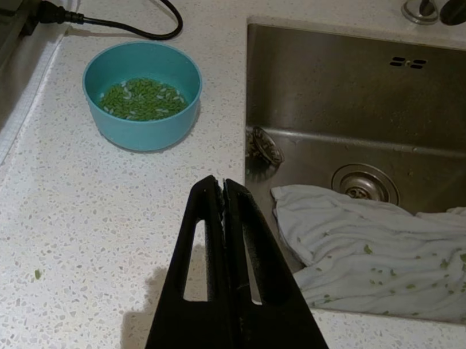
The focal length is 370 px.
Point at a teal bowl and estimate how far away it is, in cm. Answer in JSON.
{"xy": [136, 59], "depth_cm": 37.2}
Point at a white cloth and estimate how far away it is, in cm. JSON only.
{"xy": [399, 264], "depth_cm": 51.8}
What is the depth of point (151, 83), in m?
0.384
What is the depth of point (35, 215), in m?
0.311
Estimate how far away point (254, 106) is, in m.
0.587
